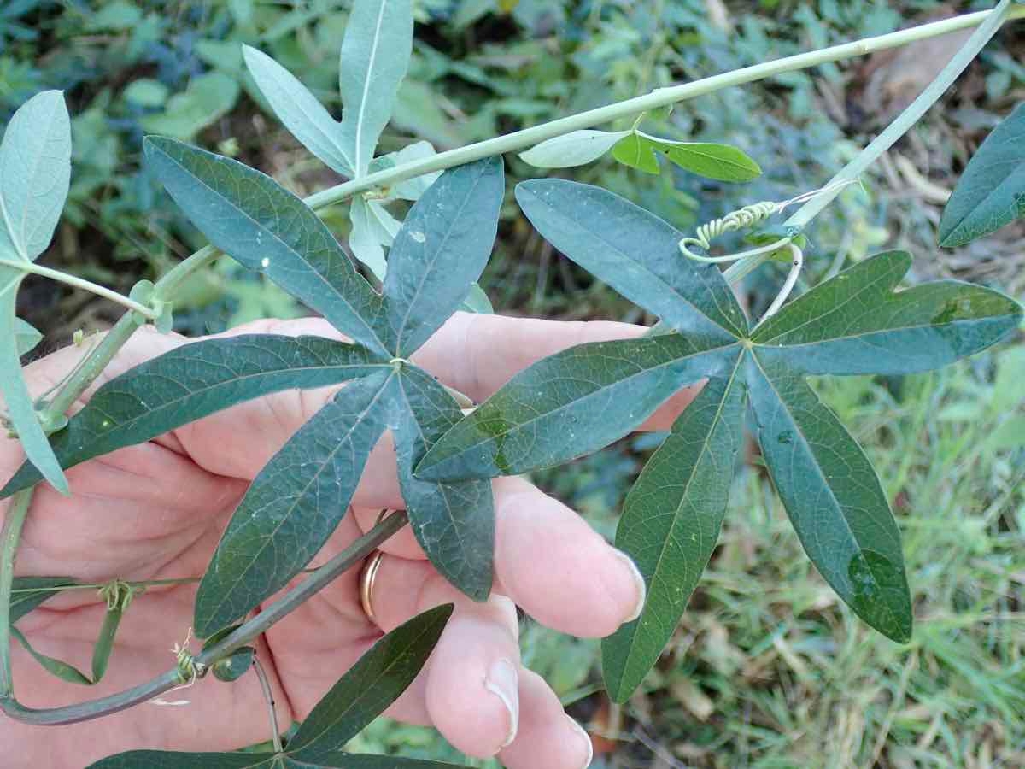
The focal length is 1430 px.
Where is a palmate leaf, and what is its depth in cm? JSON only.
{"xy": [396, 332], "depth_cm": 25.2}
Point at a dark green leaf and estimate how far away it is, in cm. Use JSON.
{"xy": [676, 525], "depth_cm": 24.3}
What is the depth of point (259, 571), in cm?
24.3
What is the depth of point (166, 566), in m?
0.351
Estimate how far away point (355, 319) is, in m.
0.252
